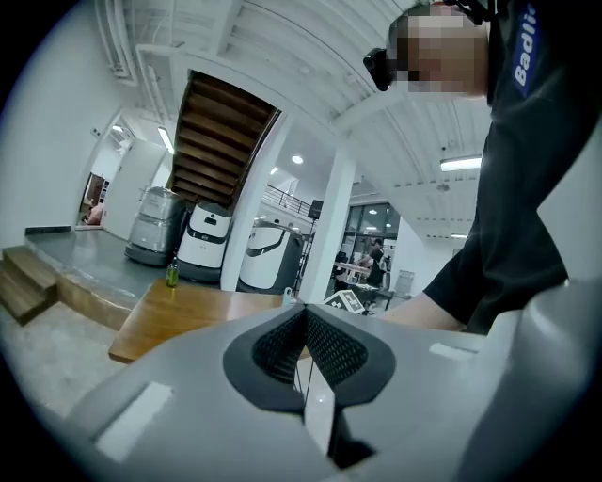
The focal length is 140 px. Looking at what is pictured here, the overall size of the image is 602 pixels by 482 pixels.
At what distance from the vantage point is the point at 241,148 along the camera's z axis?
75.67 inches

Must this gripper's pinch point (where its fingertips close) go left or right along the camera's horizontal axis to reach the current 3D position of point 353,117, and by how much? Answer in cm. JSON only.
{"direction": "right", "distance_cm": 55.8}

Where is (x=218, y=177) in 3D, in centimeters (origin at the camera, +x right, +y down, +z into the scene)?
(-150.4, -103.8, 220.5)

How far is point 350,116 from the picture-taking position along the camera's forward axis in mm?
1303

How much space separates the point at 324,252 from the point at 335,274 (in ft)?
12.725

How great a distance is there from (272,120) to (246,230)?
153.4cm

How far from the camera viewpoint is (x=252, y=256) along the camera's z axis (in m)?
1.648

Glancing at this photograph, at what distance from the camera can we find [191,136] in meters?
1.539

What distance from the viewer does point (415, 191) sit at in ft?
7.396

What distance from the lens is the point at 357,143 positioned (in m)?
1.794

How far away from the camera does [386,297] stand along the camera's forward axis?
6.302 ft

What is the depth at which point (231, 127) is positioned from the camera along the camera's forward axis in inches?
64.95

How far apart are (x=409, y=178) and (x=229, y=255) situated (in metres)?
3.124

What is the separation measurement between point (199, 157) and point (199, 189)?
0.718 m

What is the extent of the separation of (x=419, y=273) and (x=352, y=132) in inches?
219.30

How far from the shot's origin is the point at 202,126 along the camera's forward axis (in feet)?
4.808

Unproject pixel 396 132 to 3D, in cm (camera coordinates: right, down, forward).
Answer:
(121.7, -135.4, 141.1)

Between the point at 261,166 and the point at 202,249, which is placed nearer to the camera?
the point at 261,166

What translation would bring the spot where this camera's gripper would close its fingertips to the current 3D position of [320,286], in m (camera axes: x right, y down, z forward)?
(0.185, 0.526, 1.444)

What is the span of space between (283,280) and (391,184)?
2.674 meters

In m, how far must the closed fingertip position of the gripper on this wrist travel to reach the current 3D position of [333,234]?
1.532

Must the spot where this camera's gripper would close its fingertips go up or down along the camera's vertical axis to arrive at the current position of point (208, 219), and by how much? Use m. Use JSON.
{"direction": "up", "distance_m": 0.260}

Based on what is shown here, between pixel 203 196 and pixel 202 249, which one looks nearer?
pixel 202 249

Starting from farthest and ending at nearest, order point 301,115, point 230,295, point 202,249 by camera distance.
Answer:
point 202,249
point 301,115
point 230,295

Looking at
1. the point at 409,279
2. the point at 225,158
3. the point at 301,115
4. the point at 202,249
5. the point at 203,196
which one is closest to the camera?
the point at 301,115

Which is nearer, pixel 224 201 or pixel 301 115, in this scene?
pixel 301 115

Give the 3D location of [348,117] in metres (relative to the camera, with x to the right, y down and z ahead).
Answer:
(0.525, -1.382, 1.327)
